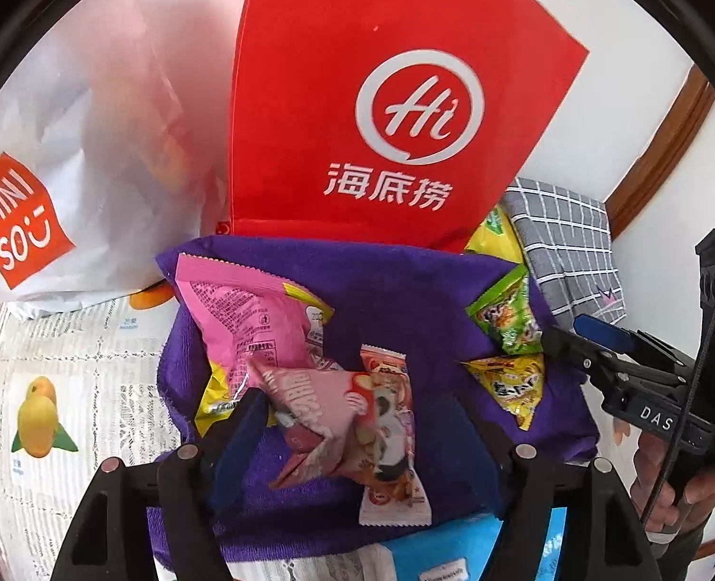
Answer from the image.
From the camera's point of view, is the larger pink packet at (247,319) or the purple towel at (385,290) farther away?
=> The purple towel.
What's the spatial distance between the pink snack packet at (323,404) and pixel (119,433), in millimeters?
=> Approx. 144mm.
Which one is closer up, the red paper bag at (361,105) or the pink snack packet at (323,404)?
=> The pink snack packet.
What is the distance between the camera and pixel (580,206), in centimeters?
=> Approx. 37cm.
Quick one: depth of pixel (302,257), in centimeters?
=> Approx. 22cm.
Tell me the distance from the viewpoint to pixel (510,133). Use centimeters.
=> Approx. 17cm.
